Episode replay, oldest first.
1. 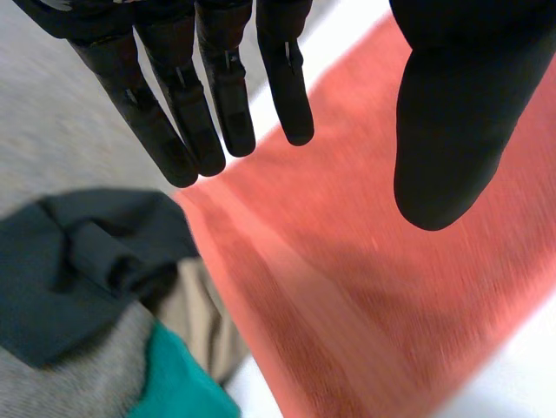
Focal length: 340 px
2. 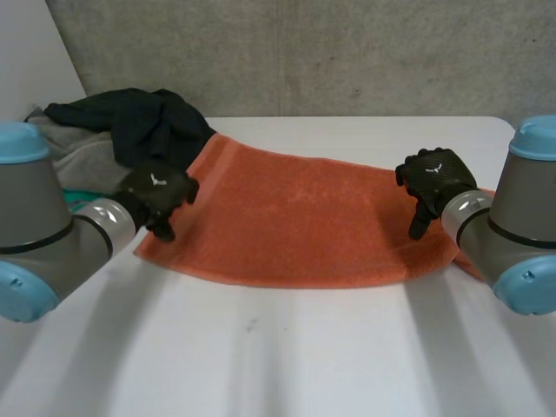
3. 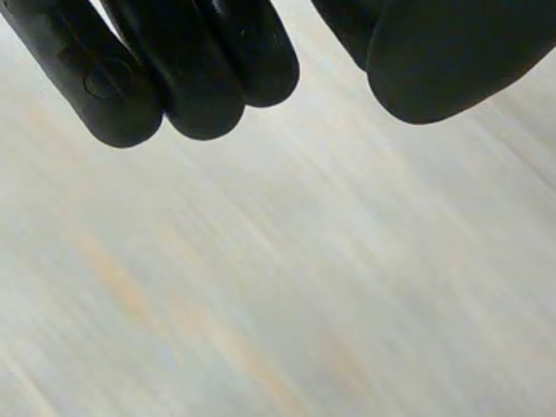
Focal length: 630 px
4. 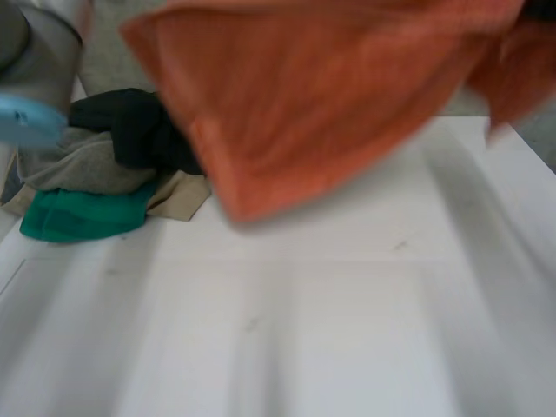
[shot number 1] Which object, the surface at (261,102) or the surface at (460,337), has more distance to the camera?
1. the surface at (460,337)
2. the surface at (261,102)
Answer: 2
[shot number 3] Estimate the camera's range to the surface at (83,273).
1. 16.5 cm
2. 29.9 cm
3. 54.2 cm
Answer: 3
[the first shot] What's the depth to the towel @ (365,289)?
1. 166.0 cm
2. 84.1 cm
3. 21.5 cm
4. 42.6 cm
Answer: 3
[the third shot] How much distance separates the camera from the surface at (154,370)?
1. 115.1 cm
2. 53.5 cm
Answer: 2
